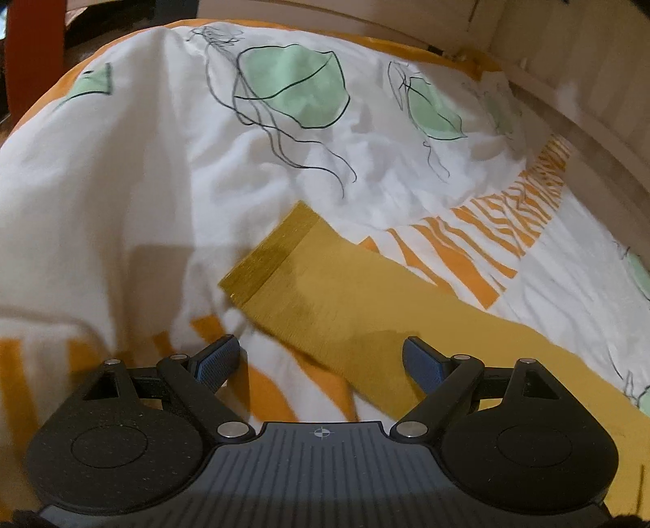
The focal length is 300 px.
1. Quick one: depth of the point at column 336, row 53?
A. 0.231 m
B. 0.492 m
A
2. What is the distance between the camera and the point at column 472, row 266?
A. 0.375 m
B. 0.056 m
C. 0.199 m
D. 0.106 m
C
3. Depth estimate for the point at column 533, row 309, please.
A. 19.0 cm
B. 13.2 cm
A
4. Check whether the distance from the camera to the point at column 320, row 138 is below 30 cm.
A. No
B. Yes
B
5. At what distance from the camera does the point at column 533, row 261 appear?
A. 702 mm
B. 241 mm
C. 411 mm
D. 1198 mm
B
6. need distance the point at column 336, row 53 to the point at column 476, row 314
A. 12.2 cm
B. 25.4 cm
B
